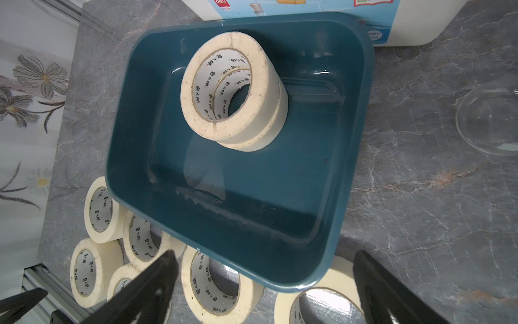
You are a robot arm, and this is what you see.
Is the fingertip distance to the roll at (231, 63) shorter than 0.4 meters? yes
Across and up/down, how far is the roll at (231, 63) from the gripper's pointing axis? left: 0.040 meters, up: 0.084 meters
